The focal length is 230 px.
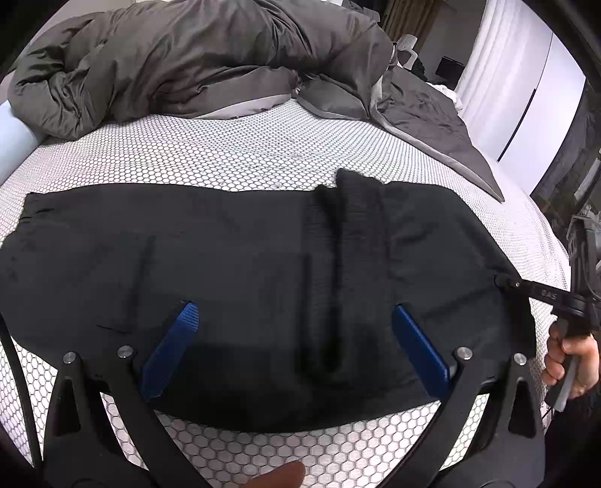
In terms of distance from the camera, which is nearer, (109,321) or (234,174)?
(109,321)

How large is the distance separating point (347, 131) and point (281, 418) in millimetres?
577

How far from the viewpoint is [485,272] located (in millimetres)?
233

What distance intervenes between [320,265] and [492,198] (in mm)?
668

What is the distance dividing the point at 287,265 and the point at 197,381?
131 mm

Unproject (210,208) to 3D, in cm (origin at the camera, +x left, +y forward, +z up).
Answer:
(9.4, 24.7, 3.6)

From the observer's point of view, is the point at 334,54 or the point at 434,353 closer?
the point at 434,353

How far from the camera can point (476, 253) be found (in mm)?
252

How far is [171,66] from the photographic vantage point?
320 mm

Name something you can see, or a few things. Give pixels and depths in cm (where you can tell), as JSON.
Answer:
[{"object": "crumpled grey duvet", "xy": [195, 56], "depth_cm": 33.9}, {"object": "window", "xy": [518, 83]}, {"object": "white honeycomb mattress", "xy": [225, 150]}, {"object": "grey sheet", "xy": [432, 124], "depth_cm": 64.7}]

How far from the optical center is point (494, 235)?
38.3cm

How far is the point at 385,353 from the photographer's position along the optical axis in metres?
0.16

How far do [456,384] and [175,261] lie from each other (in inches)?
8.63

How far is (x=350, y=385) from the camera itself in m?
0.15

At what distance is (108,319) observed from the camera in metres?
0.14

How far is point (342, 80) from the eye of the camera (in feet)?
1.85

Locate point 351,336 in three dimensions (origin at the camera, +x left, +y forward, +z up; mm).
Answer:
(-45, 170, -76)
